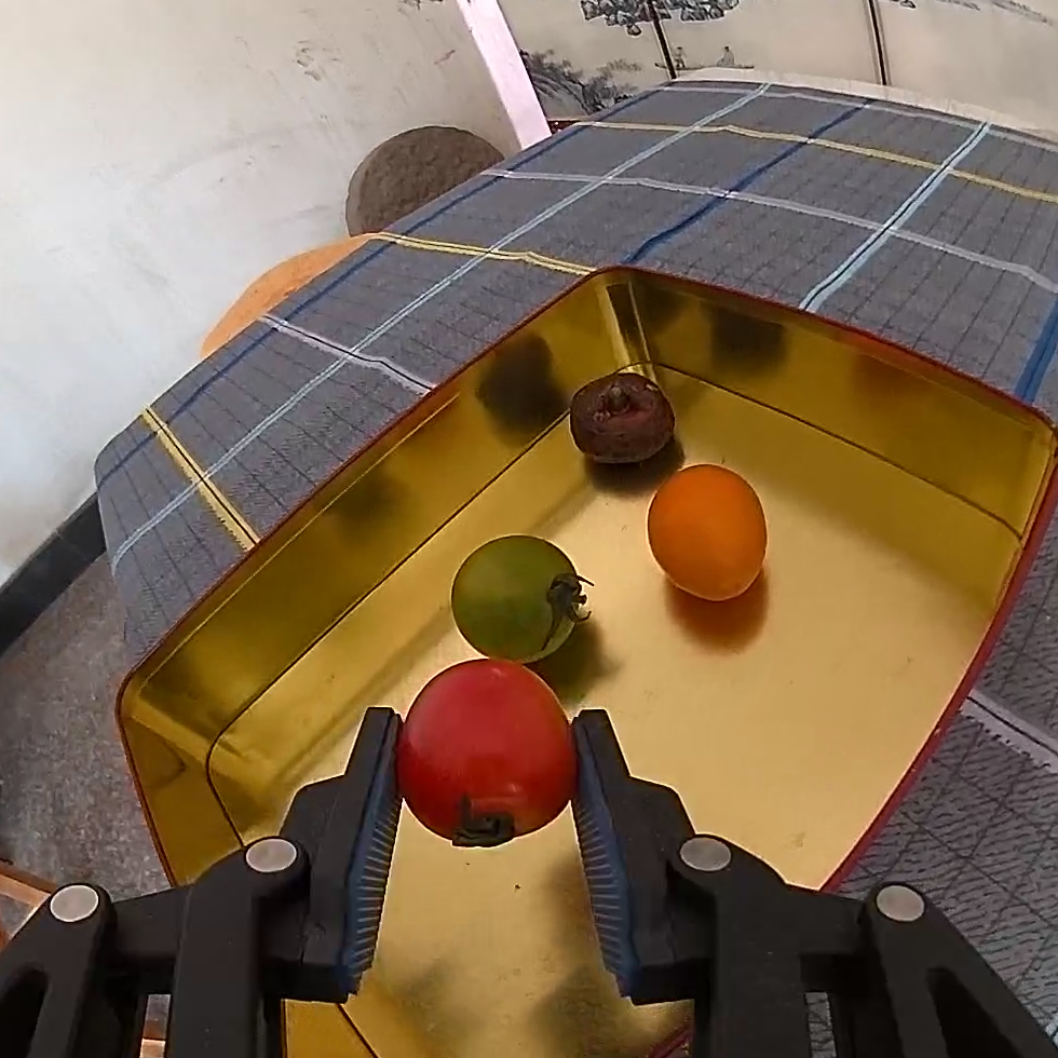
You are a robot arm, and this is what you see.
[request] Placing a thin print of this photo face down on a lightbox and looking down through the paper, which side would the orange fruit at column 706, row 530 appear on: right or left?
[reply] Left
[request] To reach the tin tray at column 866, row 690 from the image centre, should the gripper move away from or towards the image's left edge?
[reply] Away from
[request] Would the tin tray at column 866, row 690 be on the left or right hand side of a person facing the camera head-on?
[reply] Left
[request] If something is placed just left of the orange fruit at column 706, row 530 in the picture, is it on the side of the orange fruit at column 706, row 530 that faces the green fruit at column 515, row 598?
[reply] Yes
